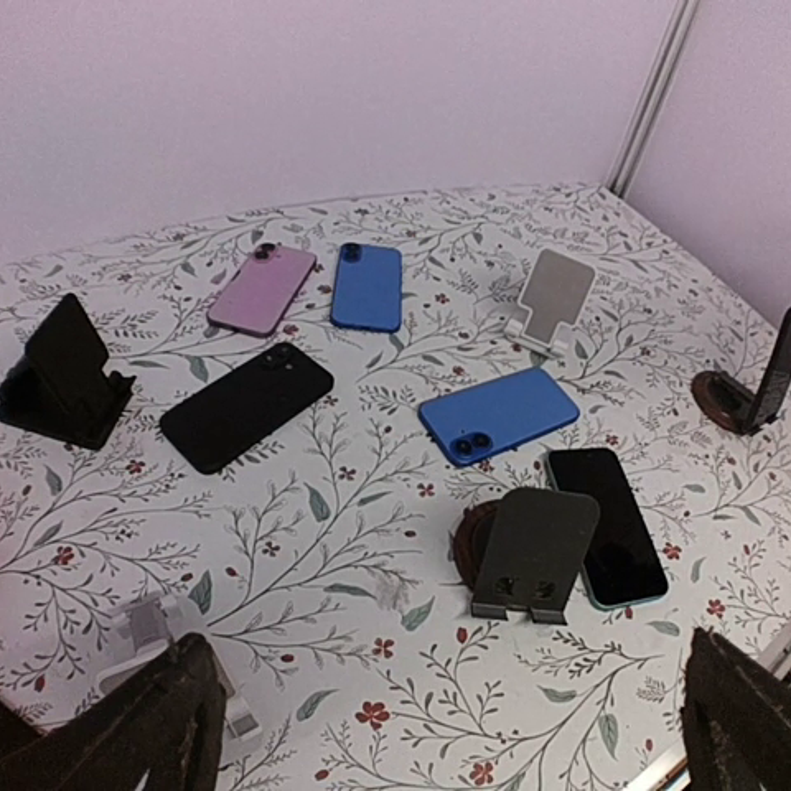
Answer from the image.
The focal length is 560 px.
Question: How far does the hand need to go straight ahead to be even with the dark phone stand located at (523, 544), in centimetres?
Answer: About 21.3 cm along the axis.

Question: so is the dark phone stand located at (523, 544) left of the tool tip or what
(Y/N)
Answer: N

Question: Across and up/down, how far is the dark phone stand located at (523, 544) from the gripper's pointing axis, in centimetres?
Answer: The gripper should go 4.6 cm to the right and 15.7 cm down.

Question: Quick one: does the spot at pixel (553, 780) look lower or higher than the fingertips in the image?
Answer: The spot at pixel (553, 780) is lower in the image.

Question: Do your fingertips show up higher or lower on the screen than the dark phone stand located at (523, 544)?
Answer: In the picture, the fingertips appear lower than the dark phone stand located at (523, 544).

